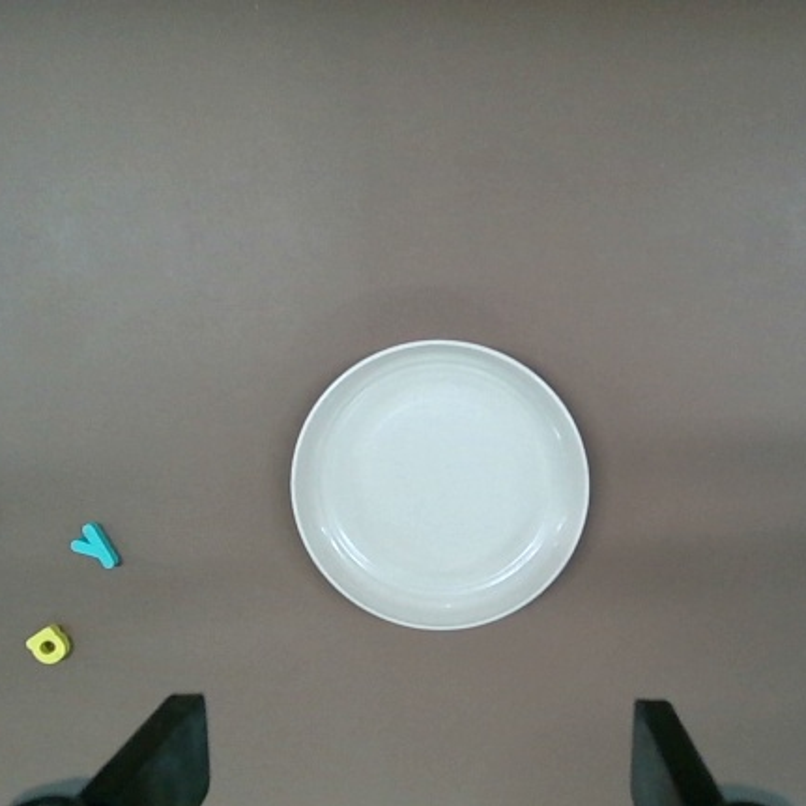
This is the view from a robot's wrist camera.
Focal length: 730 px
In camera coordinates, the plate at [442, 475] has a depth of 50 cm.
